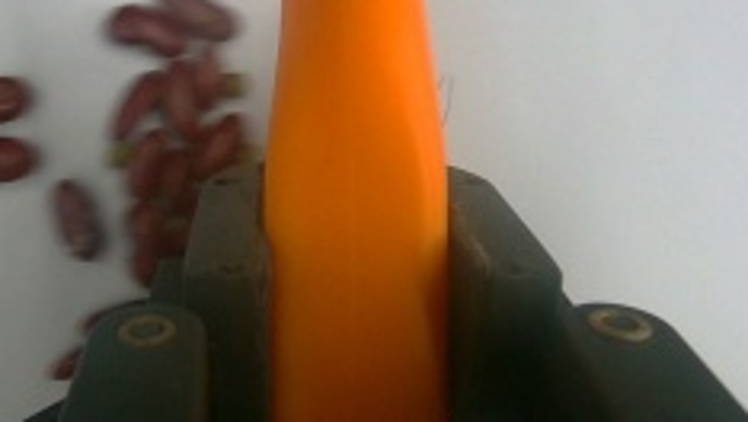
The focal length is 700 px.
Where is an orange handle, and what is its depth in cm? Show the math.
Position in the image: (353, 203)
Endpoints: (266, 230), (445, 230)
Apparent size = 445 − 266 = 179 px
Physical size ≈ 2.0 cm
Depth = focal length × physical size ÷ apparent size = 700 × 2.0 ÷ 179 = 7.8 cm
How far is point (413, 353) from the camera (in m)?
0.077
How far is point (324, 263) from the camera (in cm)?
7.5
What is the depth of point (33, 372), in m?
0.138
